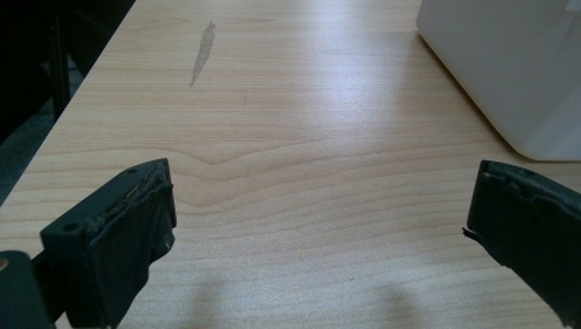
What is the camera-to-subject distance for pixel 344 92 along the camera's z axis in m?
0.194

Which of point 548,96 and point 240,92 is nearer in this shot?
point 548,96

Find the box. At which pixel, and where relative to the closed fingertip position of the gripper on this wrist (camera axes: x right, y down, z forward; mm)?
(511, 65), offset (103, -58, 37)

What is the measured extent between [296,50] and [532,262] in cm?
19.9

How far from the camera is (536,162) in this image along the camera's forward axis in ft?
0.517

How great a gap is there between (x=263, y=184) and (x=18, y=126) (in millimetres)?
1302

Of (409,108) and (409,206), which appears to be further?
(409,108)

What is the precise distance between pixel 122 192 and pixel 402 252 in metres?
0.106

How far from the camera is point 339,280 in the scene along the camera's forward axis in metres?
0.114

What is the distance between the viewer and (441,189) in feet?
0.475

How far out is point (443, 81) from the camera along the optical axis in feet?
0.679

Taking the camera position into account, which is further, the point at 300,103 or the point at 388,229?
the point at 300,103

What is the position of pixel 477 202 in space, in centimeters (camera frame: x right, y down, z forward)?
(5.3, 1.1, 8.4)

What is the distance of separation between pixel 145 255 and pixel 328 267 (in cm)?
6.9

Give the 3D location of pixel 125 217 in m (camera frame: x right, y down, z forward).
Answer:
(-0.036, 0.012, 0.065)

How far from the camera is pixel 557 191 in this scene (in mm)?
65

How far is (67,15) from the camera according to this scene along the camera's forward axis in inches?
40.46

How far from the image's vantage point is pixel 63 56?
1.051 meters
